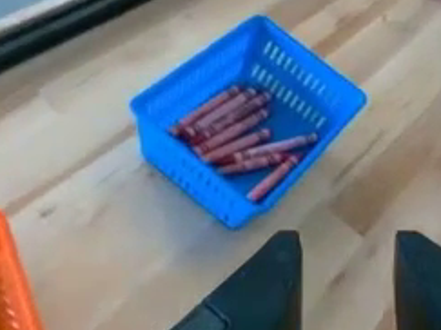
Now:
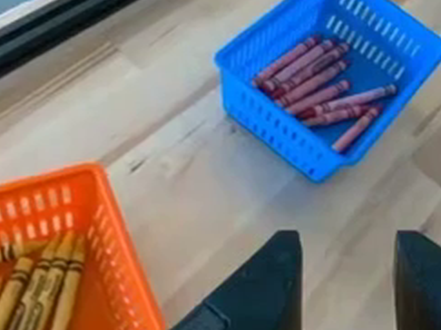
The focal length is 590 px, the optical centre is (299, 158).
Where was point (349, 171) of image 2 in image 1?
[265, 218]
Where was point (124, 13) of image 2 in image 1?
[45, 58]
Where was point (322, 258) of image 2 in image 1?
hidden
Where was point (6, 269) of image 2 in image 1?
out of view
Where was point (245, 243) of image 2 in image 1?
[157, 291]
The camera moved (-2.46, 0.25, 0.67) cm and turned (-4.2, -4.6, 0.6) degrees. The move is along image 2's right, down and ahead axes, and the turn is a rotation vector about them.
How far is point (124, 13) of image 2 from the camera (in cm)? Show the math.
Match in image 1: (45, 58)
Lens distortion: small
Corrected for the turn = (45, 58) rotated by (4.2, 4.6, -0.6) degrees = (95, 19)
Shift in x = 95 − 124 = -29 px
Pixels from centre = 95 − 299 = -204 px
Depth = (focal length × move right − pixels from centre × move ahead) / shift = (590 × (-2.46) − (-204) × 0.67) / (-29) = (-1451.4 − (-136.68)) / (-29) = -1314.72 / (-29) = 45.3 cm
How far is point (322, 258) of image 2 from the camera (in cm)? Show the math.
Match in image 1: hidden, so can't triangulate
Depth by eye ≈ 38.6 cm
